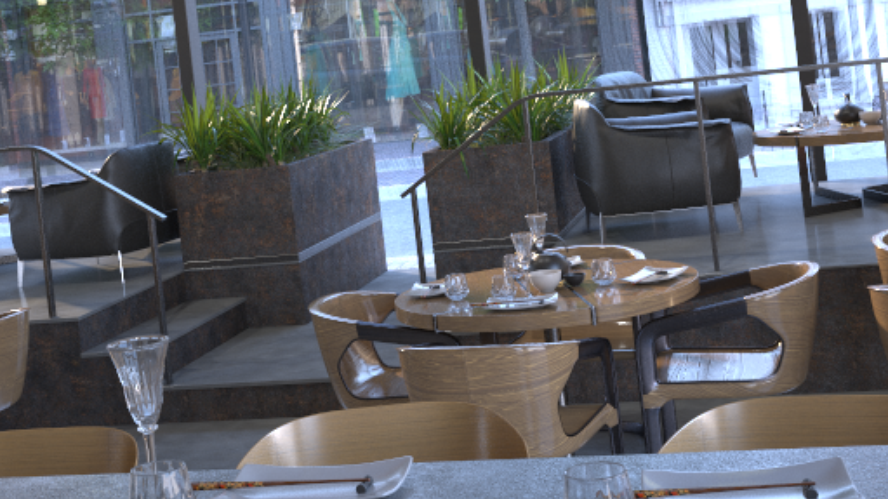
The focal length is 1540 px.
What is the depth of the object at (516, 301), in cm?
520.6
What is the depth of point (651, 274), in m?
5.417
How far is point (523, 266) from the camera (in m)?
5.297
